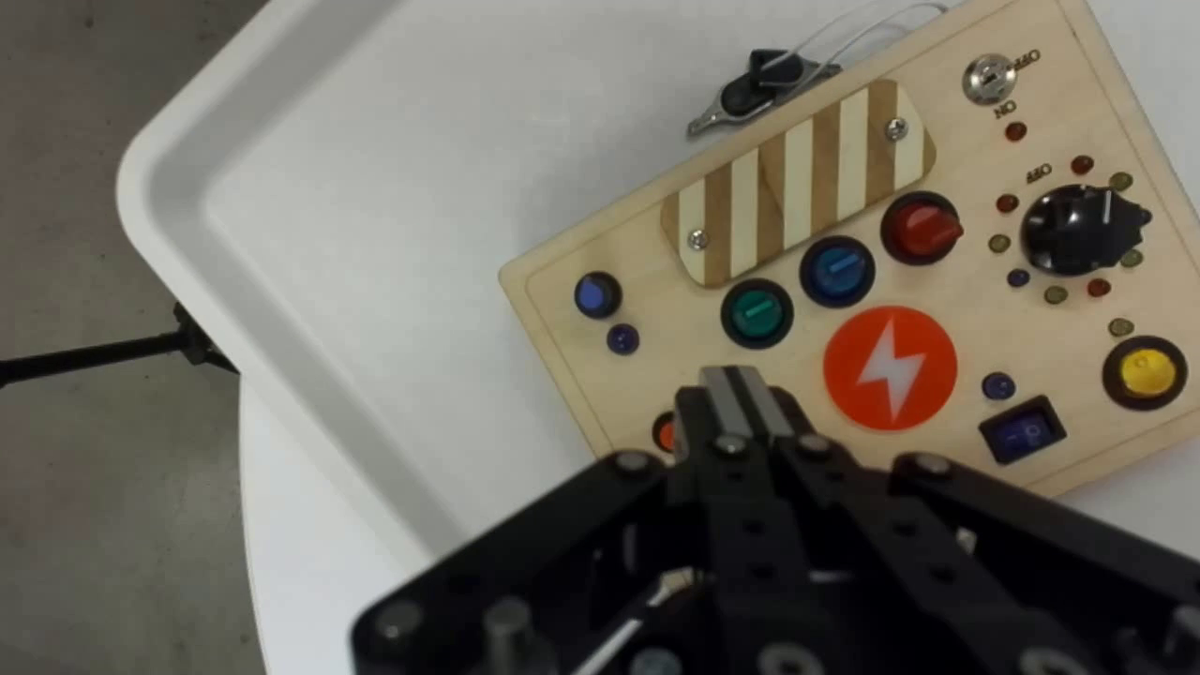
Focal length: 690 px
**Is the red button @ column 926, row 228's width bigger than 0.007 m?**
yep

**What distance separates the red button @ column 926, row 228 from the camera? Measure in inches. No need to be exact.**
8 in.

